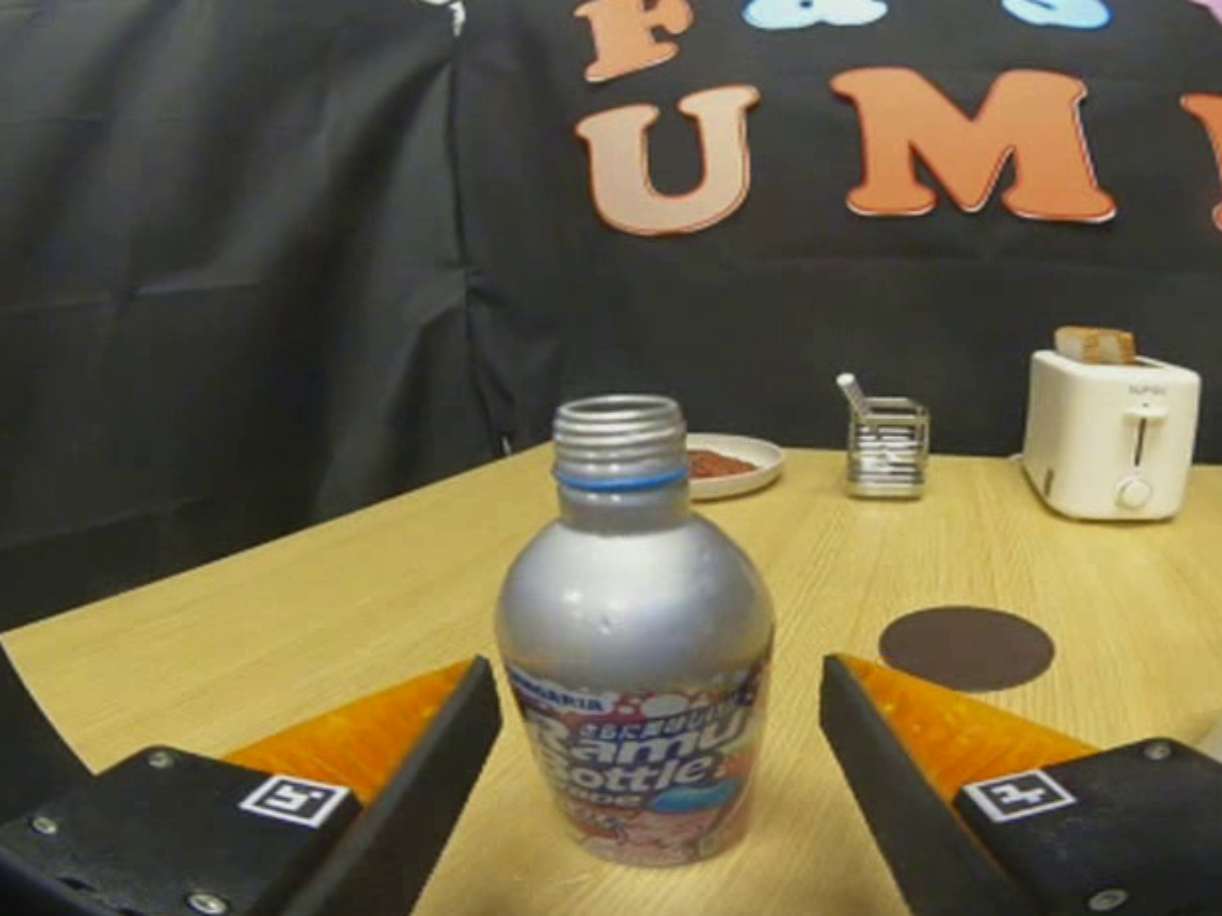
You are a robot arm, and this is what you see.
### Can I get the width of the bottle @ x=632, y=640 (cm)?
around 7.0 centimeters

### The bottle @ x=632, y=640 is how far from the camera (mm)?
around 142 millimeters

